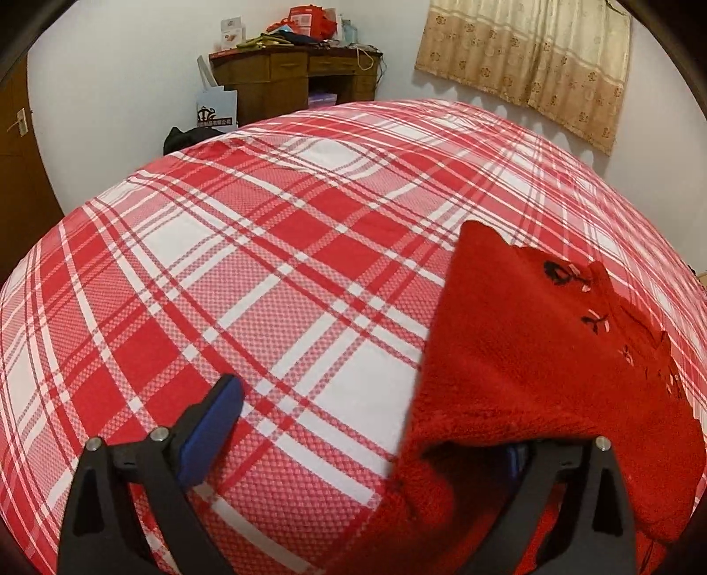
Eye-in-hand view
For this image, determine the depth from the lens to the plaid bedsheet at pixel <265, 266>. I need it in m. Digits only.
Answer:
0.157
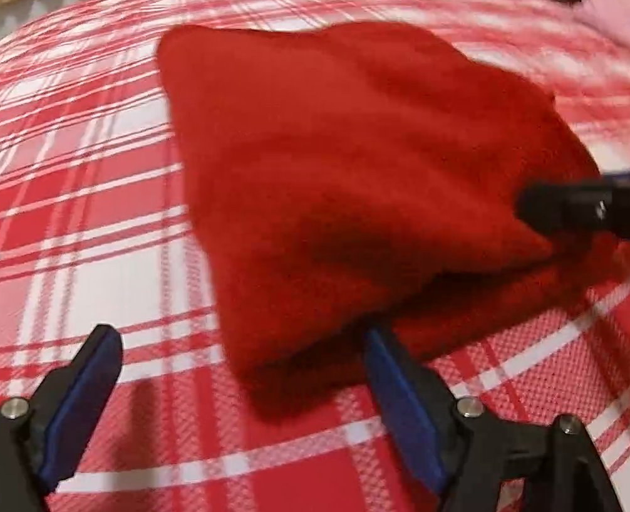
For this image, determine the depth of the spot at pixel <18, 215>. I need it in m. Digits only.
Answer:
0.185
